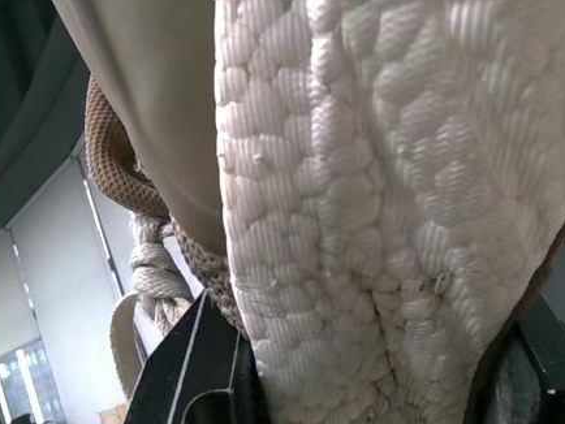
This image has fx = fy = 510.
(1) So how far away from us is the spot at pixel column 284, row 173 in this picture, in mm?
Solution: Close to 59 mm.
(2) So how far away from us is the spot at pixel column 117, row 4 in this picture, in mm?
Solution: Close to 71 mm.
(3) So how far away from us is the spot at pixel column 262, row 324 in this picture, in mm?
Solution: Close to 63 mm.
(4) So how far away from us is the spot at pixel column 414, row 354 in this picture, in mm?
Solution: Close to 64 mm.
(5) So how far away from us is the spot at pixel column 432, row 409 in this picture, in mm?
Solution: Close to 70 mm.
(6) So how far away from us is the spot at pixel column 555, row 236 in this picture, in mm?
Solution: Close to 60 mm.
